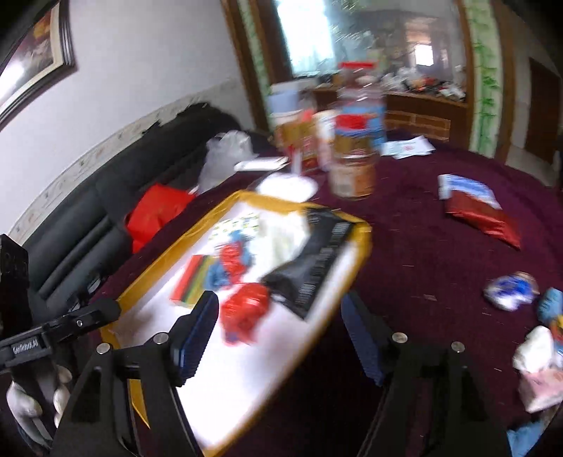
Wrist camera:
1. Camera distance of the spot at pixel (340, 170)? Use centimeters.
32 centimeters
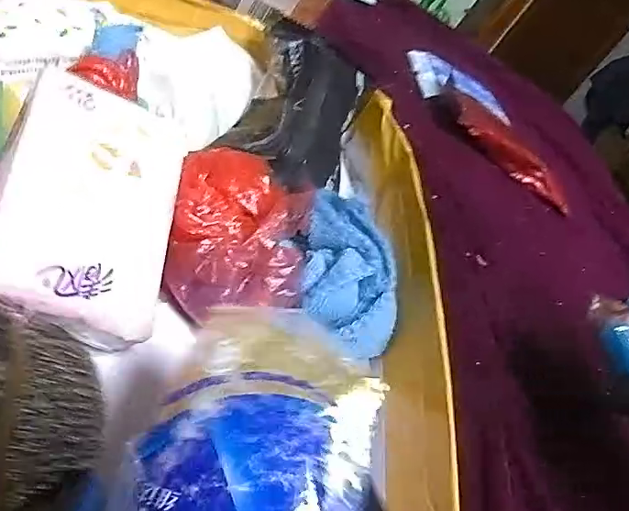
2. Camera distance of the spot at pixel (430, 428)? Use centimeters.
18 centimeters
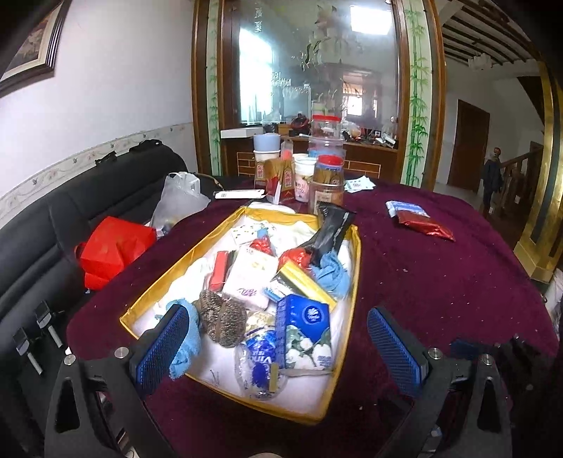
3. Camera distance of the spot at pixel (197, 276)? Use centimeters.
25 centimeters
